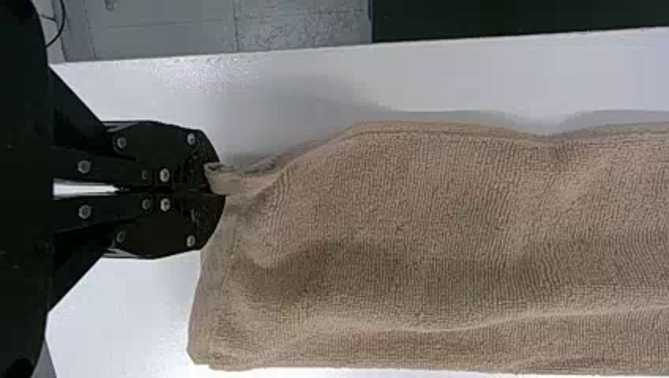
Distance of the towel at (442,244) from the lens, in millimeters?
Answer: 213
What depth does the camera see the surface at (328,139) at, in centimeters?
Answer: 20.2
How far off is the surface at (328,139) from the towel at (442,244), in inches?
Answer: 3.8
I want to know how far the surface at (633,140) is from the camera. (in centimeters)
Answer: 18.9
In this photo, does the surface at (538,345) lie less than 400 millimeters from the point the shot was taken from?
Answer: Yes
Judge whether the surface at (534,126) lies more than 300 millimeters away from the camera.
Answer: No
